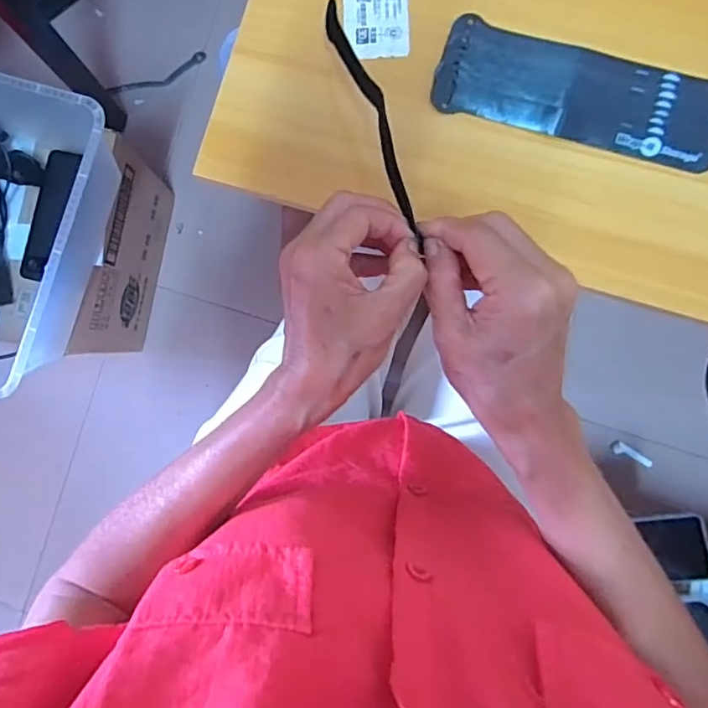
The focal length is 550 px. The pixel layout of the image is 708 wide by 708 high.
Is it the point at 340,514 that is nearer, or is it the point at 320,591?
the point at 320,591

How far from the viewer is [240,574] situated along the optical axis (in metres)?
0.241

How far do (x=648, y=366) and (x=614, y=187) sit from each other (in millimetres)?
598

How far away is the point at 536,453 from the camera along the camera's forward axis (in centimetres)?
30.0

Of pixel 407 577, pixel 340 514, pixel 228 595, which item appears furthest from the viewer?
pixel 340 514

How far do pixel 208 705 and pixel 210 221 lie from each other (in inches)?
32.51

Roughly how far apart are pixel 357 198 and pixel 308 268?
0.206ft

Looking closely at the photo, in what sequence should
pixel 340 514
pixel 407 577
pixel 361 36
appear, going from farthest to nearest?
1. pixel 361 36
2. pixel 340 514
3. pixel 407 577

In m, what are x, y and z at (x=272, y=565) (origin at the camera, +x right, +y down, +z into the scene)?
(-0.038, 0.091, 0.247)

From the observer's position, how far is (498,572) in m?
0.298

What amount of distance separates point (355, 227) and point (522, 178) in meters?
0.193

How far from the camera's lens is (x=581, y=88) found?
428mm

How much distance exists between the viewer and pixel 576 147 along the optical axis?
426 millimetres

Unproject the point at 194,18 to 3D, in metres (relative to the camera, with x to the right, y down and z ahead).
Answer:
(-0.286, -0.605, 0.899)

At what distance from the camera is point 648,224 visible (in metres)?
0.433

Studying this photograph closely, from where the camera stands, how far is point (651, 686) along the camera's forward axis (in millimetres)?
261

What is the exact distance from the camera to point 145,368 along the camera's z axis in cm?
94.0

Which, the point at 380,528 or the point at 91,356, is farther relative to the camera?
the point at 91,356

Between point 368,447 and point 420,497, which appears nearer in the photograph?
point 420,497

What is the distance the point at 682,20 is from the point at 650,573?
0.381 m

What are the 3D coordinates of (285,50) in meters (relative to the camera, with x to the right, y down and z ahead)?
(-0.055, -0.239, 0.408)

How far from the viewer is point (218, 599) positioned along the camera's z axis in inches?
8.93

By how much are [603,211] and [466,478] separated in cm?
21.6
